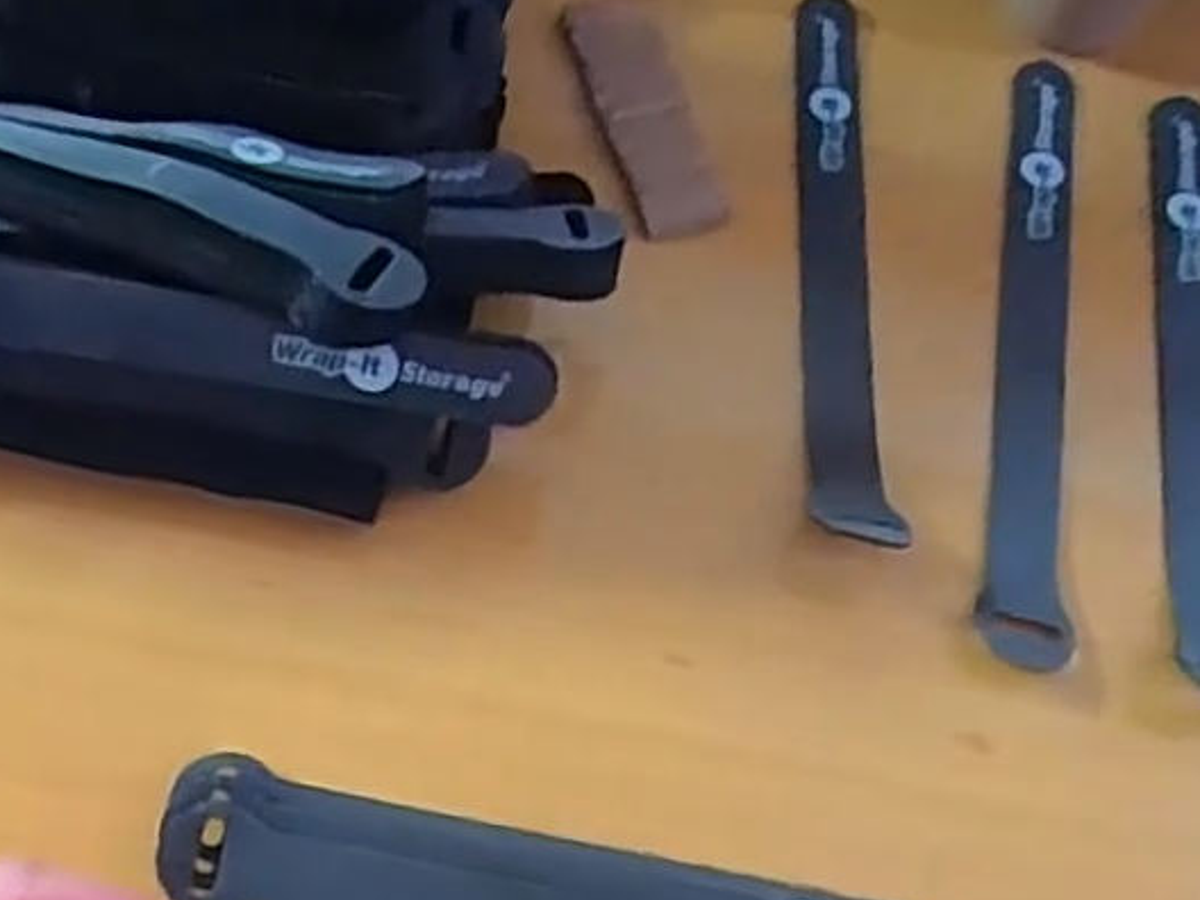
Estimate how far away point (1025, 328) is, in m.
0.37
